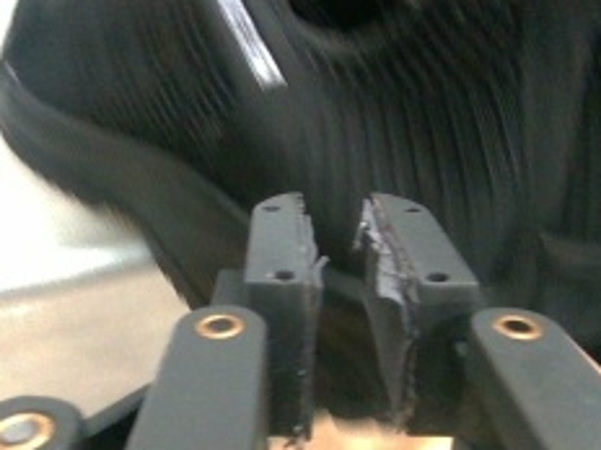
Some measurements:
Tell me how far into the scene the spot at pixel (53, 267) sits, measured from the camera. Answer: about 16.7 in
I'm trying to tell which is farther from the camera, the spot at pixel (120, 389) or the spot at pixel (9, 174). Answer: the spot at pixel (9, 174)
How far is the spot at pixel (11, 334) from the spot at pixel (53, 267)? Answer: about 2.7 in
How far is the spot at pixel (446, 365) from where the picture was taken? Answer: about 3.3 in
